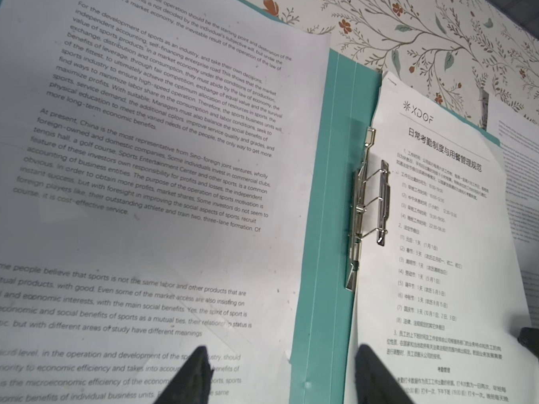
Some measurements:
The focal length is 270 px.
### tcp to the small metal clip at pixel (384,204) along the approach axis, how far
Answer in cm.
13.8 centimetres

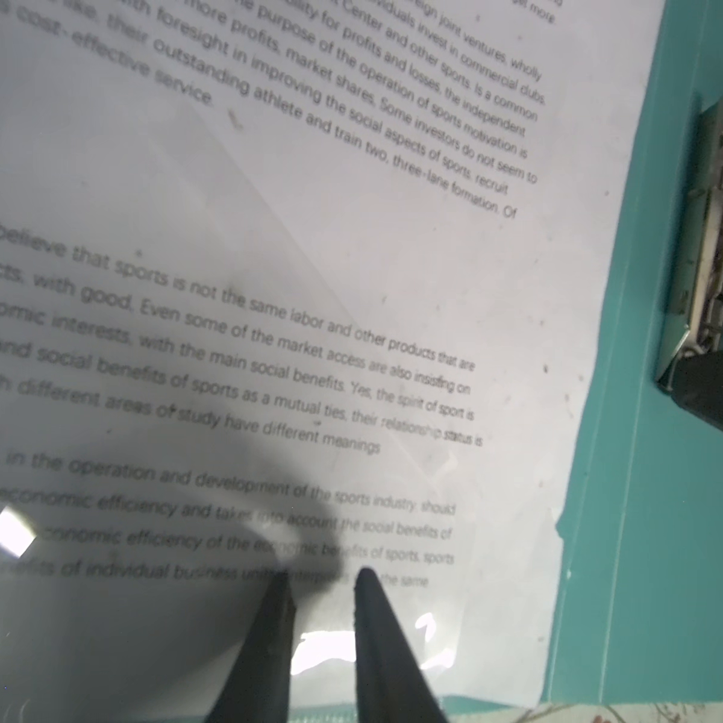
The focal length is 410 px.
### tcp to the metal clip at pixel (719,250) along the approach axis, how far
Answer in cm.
8.5 centimetres

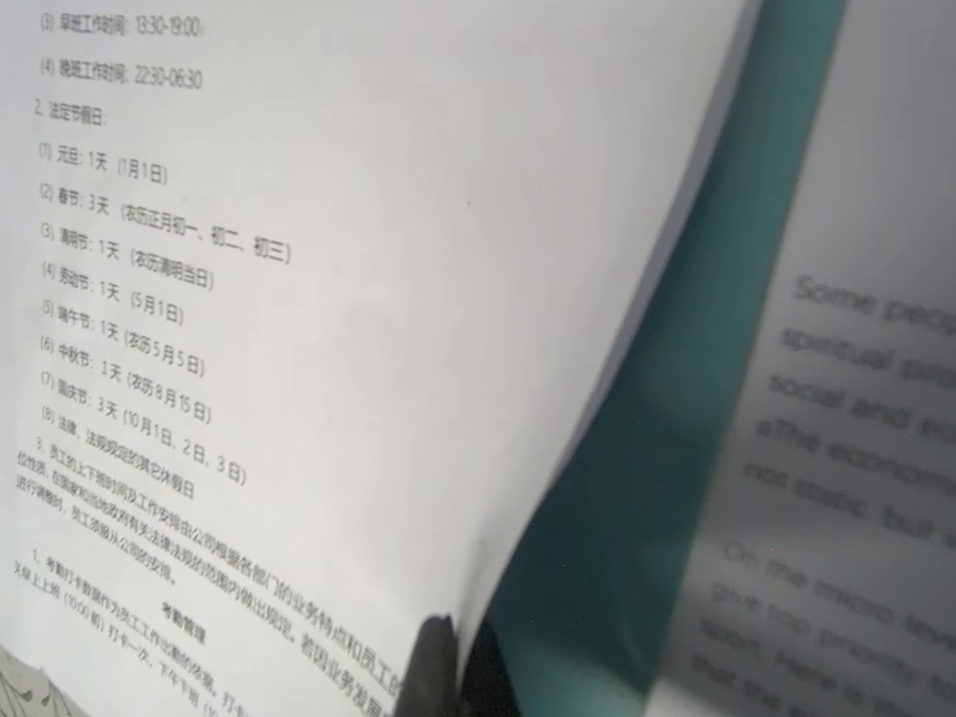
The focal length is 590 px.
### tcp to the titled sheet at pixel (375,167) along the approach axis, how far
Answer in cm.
3.9 centimetres

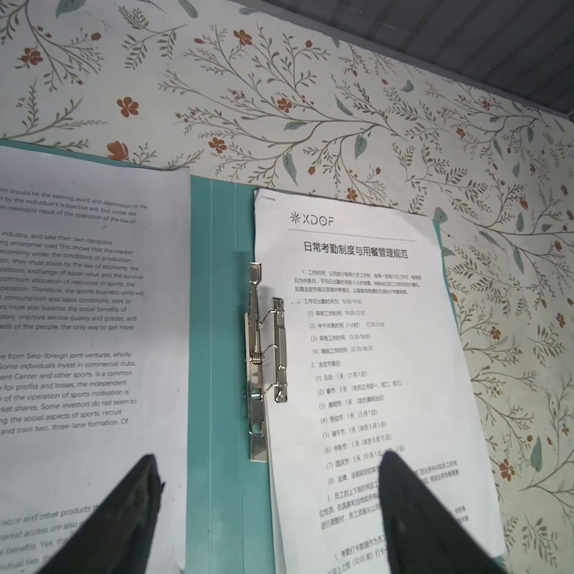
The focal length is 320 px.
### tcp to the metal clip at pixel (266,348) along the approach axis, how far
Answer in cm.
13.3 centimetres

